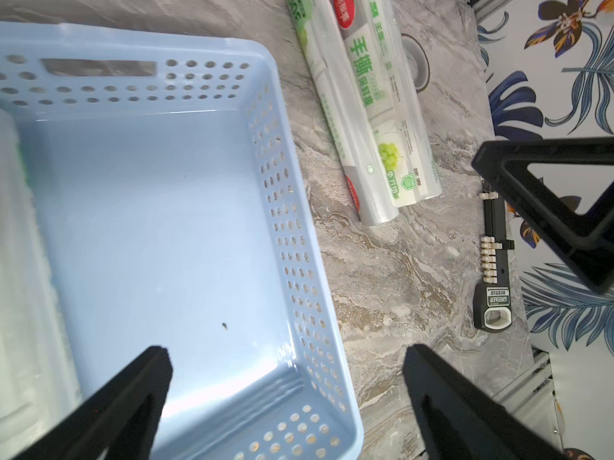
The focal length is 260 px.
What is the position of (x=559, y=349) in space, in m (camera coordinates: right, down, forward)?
(0.521, 0.231, 0.591)

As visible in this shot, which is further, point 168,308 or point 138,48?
point 168,308

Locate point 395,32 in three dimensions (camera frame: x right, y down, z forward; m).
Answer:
(0.121, -0.256, 0.353)

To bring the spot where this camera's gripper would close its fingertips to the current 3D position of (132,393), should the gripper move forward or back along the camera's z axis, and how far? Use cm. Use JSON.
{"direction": "back", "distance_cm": 2.3}

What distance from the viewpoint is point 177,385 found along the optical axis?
232 mm

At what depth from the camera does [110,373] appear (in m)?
0.207

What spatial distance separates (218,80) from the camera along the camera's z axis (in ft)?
0.714

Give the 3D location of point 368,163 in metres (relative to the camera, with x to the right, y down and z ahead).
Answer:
(0.072, -0.076, 0.312)

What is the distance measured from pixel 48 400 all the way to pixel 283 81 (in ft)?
1.128

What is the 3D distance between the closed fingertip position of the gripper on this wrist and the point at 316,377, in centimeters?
19.6

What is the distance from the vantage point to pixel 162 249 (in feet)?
0.754

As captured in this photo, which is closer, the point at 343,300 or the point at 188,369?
the point at 188,369

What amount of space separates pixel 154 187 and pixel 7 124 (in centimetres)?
9.9

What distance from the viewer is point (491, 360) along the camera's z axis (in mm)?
492

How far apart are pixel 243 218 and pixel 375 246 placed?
19.3 centimetres

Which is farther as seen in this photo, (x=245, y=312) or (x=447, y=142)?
(x=447, y=142)

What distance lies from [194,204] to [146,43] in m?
0.127

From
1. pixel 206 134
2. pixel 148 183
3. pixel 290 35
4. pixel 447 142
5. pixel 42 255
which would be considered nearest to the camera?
pixel 42 255

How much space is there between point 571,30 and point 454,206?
39.4 centimetres

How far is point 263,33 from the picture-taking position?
30.2cm

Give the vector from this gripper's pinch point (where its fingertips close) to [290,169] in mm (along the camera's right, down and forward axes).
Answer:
(-8, -95, 123)

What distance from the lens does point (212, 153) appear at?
0.257 meters

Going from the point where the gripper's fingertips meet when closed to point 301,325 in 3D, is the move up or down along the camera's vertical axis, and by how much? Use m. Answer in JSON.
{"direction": "down", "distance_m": 0.047}

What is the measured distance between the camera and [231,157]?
268 millimetres

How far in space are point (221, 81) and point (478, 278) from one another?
51.1 centimetres

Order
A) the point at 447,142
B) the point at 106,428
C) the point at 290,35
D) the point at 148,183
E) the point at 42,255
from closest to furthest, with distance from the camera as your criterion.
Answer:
1. the point at 106,428
2. the point at 42,255
3. the point at 148,183
4. the point at 290,35
5. the point at 447,142

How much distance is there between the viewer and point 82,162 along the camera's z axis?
0.659 ft
